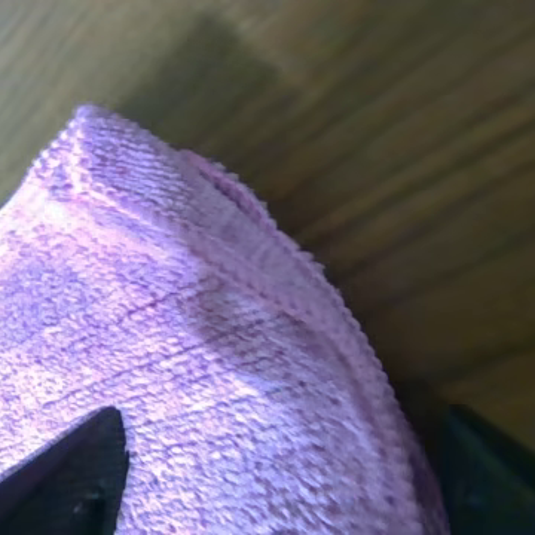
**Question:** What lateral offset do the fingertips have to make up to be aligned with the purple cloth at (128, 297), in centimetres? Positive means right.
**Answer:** -3.6

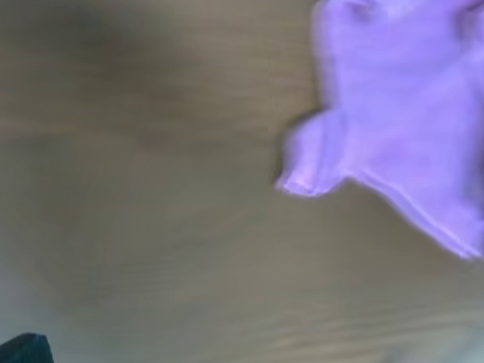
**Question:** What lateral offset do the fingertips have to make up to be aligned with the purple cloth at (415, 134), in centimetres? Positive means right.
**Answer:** +13.9

